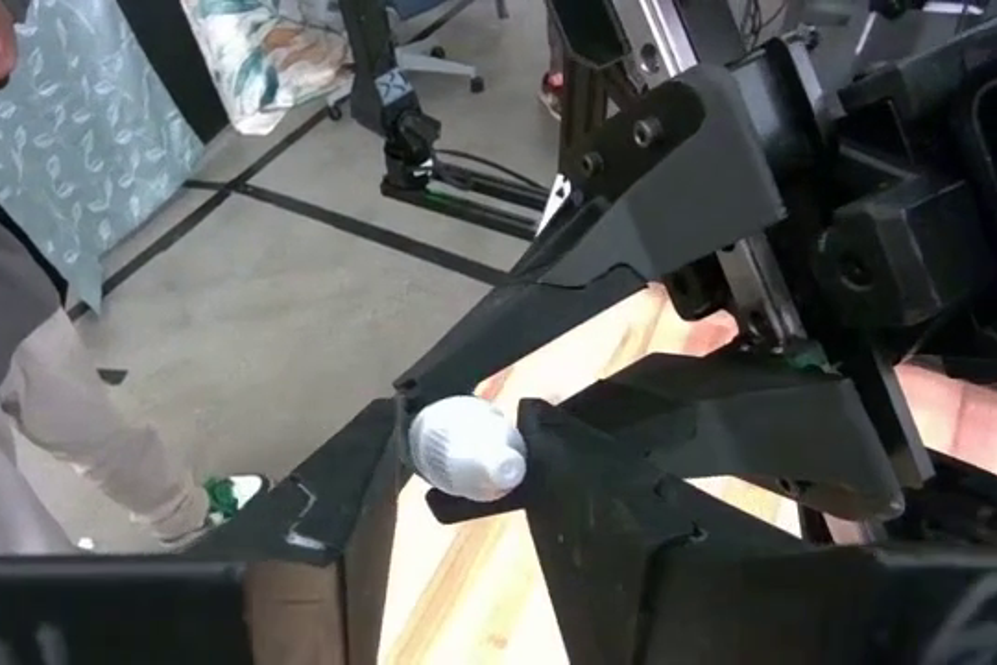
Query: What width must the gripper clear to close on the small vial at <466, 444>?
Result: 2.0 centimetres
